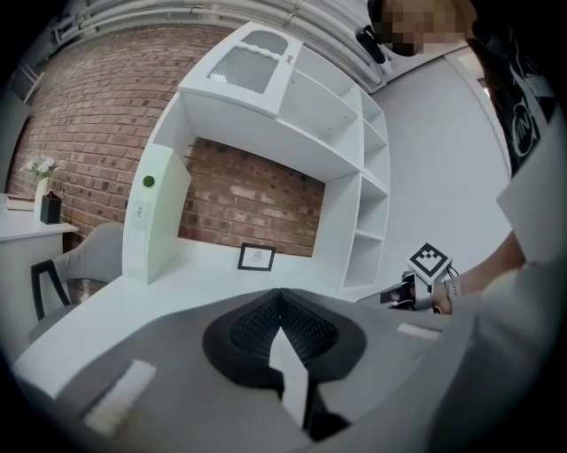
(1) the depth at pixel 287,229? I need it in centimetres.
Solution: 71.9 centimetres
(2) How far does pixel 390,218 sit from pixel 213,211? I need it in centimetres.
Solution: 120.7 centimetres
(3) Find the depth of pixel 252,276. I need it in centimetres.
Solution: 47.9 centimetres
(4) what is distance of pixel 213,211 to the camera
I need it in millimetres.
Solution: 561 millimetres
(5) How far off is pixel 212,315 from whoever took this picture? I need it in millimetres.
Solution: 62 millimetres
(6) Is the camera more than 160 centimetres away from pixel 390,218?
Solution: no
